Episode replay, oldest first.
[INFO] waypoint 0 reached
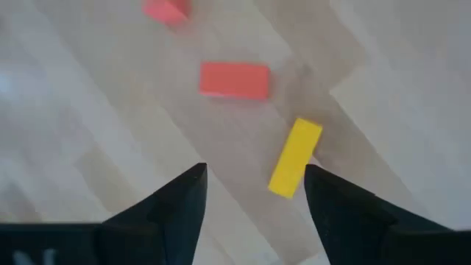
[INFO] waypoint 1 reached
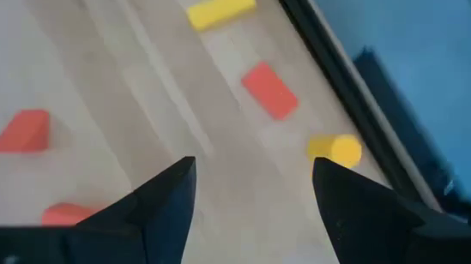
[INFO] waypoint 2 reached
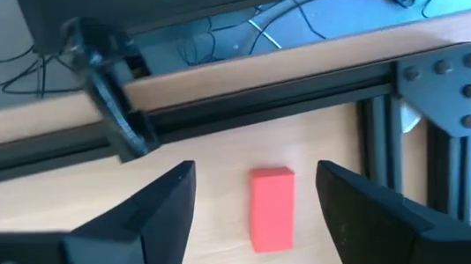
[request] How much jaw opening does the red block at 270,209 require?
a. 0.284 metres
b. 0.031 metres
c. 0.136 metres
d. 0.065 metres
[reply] b
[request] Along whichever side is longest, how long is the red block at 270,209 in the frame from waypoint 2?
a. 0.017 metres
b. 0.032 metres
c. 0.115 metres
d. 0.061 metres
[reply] d
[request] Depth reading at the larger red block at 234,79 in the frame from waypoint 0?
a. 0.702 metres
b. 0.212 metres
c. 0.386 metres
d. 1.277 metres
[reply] b
